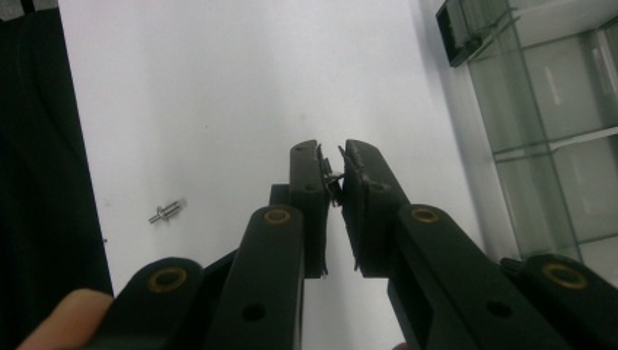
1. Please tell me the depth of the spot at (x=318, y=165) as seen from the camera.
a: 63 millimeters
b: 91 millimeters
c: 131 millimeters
b
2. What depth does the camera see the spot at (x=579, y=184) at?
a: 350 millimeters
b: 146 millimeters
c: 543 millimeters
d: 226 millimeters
b
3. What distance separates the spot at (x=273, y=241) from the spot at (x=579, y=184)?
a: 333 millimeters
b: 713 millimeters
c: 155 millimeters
c
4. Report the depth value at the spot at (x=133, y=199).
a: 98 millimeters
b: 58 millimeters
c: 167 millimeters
c
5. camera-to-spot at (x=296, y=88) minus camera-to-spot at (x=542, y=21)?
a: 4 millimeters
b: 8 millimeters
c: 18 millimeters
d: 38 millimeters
d
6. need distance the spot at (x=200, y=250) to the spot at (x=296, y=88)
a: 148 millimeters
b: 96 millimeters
b
